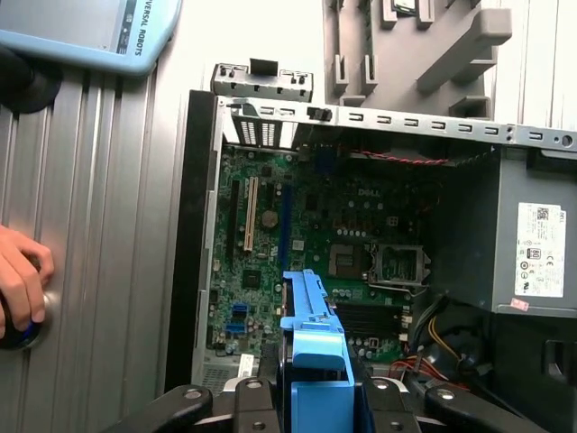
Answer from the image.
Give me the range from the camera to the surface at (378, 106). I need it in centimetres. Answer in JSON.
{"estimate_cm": 44.8}

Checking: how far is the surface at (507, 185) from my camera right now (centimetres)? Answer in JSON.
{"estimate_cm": 29.6}

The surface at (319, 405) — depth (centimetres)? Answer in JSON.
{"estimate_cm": 11.4}

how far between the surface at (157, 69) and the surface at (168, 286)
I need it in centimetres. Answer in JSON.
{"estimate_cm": 26.8}

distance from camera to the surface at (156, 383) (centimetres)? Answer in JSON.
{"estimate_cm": 43.2}

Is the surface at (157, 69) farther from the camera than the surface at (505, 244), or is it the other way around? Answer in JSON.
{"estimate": "surface at (157, 69)"}

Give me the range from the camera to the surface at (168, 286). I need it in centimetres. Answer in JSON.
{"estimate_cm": 43.5}

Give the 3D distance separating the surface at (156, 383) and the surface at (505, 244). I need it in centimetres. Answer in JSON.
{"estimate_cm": 41.0}

